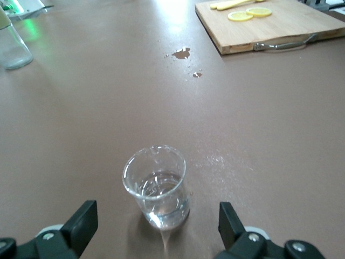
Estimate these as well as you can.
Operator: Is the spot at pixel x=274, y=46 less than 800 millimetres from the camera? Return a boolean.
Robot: true
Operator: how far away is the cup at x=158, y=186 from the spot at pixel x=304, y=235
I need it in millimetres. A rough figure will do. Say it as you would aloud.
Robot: one hundred twenty-six millimetres
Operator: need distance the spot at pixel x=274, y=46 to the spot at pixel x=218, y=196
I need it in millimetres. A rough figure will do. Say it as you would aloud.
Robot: three hundred seventeen millimetres
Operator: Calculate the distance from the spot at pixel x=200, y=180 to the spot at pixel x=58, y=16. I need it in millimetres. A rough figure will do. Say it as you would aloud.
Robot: nine hundred seventeen millimetres
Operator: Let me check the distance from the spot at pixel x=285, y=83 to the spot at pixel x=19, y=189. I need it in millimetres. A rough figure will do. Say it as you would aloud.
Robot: three hundred seventy-one millimetres
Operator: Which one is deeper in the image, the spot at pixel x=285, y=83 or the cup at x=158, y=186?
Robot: the spot at pixel x=285, y=83
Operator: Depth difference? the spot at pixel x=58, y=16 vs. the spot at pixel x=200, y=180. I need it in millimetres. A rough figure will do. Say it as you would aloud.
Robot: six hundred four millimetres
